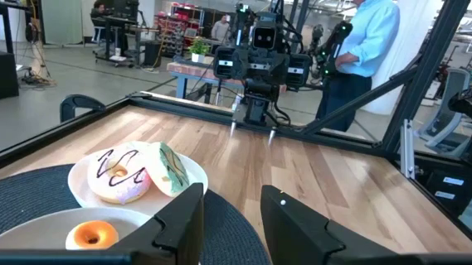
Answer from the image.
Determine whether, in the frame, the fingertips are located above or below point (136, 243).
Above.
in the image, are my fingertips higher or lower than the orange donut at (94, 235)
Higher.
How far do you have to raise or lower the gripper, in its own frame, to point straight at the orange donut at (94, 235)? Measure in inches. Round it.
5 inches down.
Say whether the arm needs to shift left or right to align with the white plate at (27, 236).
Left.
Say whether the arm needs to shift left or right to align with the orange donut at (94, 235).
Left.
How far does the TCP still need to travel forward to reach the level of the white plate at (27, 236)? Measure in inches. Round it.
5 inches.
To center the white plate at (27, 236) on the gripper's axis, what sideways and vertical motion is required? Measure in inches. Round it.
8 inches left, 4 inches down.
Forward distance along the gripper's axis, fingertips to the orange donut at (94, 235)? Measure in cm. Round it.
Approx. 13 centimetres.
